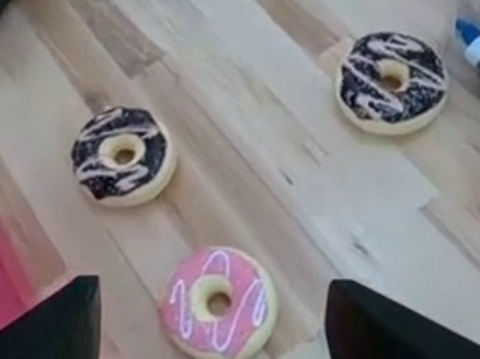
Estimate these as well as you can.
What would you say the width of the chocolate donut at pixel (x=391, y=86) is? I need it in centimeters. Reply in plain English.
From the image, the width of the chocolate donut at pixel (x=391, y=86) is estimated at 7.8 cm.
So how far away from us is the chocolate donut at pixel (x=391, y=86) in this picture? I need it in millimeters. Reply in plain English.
The distance between the lens and the chocolate donut at pixel (x=391, y=86) is 466 mm.
